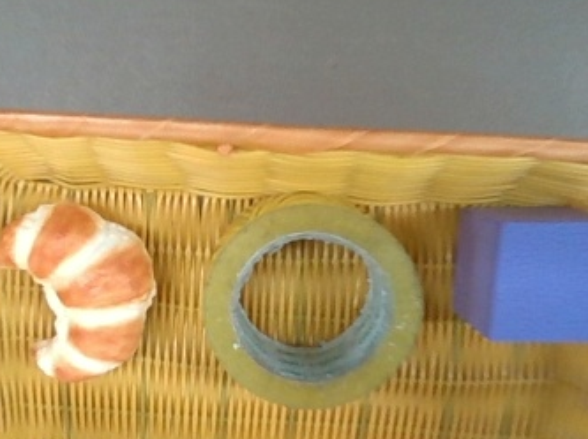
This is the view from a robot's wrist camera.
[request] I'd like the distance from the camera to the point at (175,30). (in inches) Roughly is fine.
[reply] approx. 15 in
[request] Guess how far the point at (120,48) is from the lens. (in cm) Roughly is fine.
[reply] approx. 39 cm
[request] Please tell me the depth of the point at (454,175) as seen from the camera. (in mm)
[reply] approx. 372 mm
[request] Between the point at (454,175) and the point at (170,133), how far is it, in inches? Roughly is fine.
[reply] approx. 6 in
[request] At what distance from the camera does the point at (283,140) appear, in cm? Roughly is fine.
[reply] approx. 34 cm
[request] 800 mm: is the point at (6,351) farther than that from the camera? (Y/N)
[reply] N
